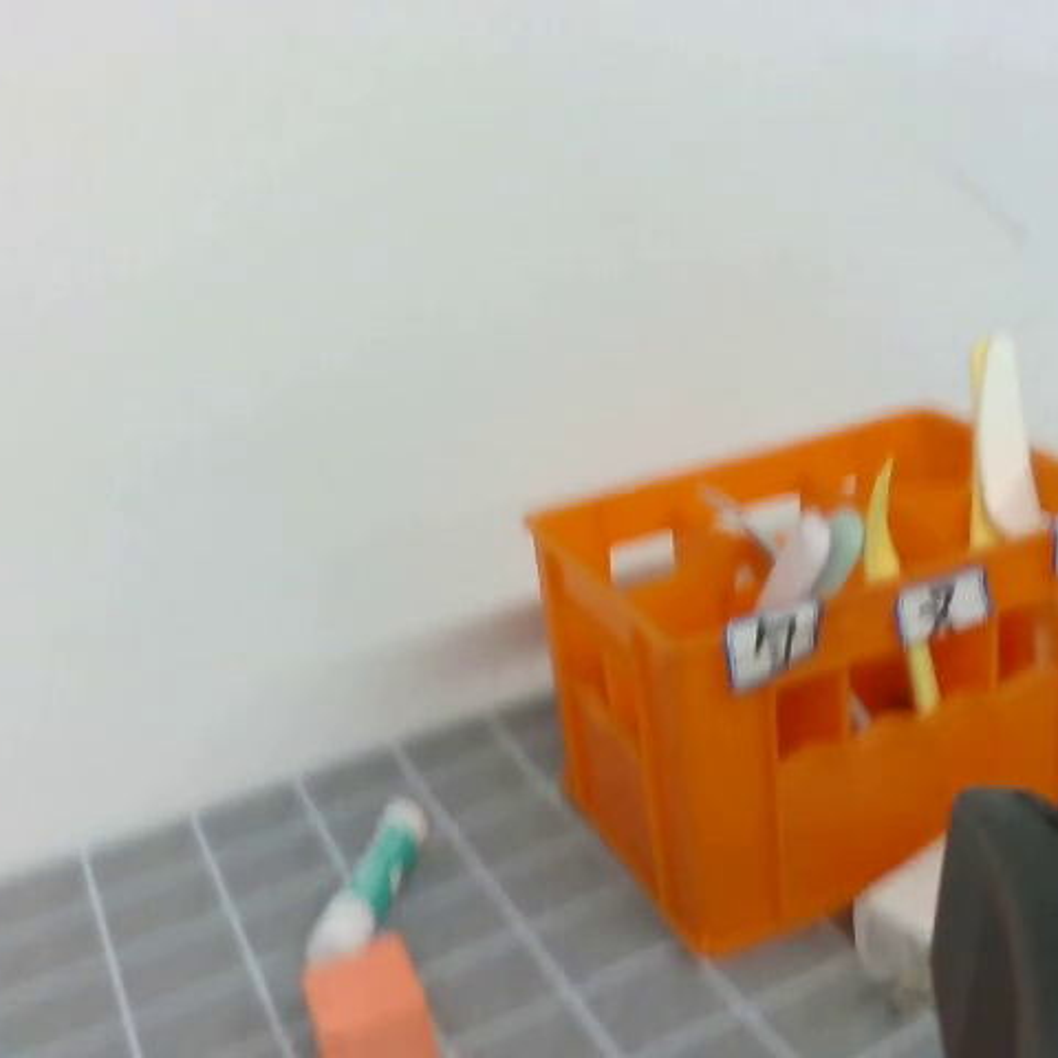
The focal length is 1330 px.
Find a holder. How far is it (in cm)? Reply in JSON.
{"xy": [860, 752], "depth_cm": 48.7}
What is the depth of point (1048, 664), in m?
0.510
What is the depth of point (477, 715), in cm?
68.7
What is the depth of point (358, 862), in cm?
58.9
